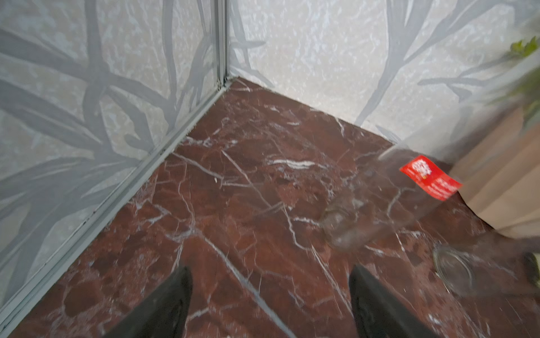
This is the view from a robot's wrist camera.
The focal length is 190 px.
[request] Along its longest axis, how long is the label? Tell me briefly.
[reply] Tip to tip, the label measures about 4.7 cm.
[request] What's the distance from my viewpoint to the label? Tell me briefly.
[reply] The label lies at roughly 15.7 cm from the camera.
